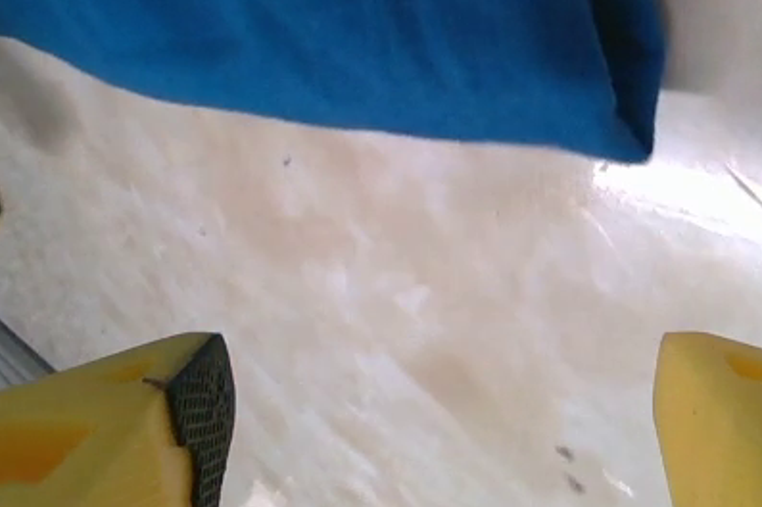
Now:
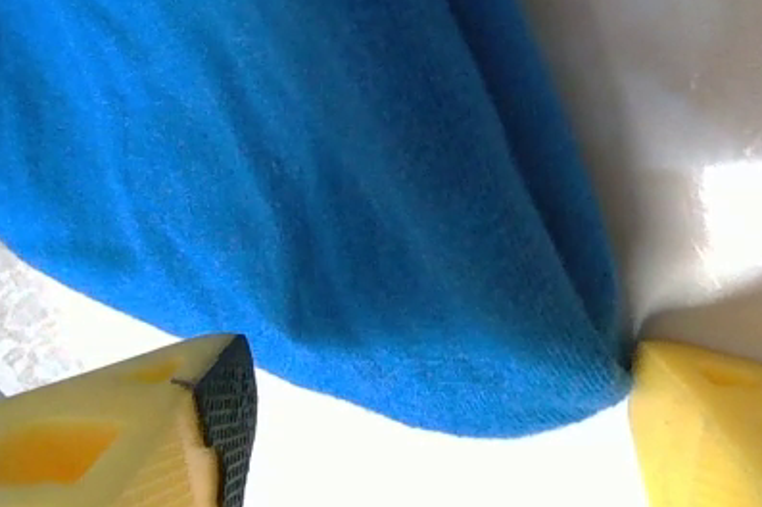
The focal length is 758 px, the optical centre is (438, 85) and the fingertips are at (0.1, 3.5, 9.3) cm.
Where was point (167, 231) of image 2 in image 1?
[272, 8]
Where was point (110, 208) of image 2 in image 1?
[213, 8]
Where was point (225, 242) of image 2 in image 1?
[325, 5]
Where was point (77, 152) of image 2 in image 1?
out of view
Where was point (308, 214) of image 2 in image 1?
out of view
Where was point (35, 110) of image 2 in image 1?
out of view
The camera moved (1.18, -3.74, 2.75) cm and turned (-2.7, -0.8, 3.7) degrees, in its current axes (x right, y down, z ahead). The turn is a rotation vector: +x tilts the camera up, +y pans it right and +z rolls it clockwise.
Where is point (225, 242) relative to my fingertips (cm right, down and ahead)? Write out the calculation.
Match in image 1: (325, 5)
Lens distortion: small
Without the rotation = (325, 5) rotated by (2.7, 0.8, -3.7) degrees = (329, -24)
Shift in y = -24 - 242 = -266 px
Pixels from centre = -24 - 85 = -109 px
Depth = (focal length × move down - pixels from centre × move ahead) / shift = (758 × (-3.74) - (-109) × 2.75) / (-266) = (-2834.92 - (-299.75)) / (-266) = -2535.17 / (-266) = 9.5 cm
Right of the camera = (x - centre x) × depth / focal length = (225 - 438) × 9.5 / 758 = -2.7 cm
Down from the camera = (y - centre y) × depth / focal length = (242 - 85) × 9.5 / 758 = 2.0 cm
From the fingertips = (right, down, depth) - fingertips = (-2.7, 2.0, 9.5) - (0.1, 3.5, 9.3) = (-2.8, -1.5, 0.2) cm
Would closing now pinch that exact spot? maybe
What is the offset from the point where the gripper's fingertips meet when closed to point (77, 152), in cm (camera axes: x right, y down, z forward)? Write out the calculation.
Match in image 1: out of view, so can't triangulate
Depth by eye ≈ 13.2 cm
Right of the camera = (x - centre x) × depth / focal length = (77 - 438) × 13.2 / 758 = -6.3 cm
Down from the camera = (y - centre y) × depth / focal length = (152 - 85) × 13.2 / 758 = 1.2 cm
From the fingertips = (right, down, depth) - fingertips = (-6.3, 1.2, 13.2) - (0.1, 3.5, 9.3) = (-6.4, -2.3, 3.9) cm
Would closing now pinch that exact spot? no
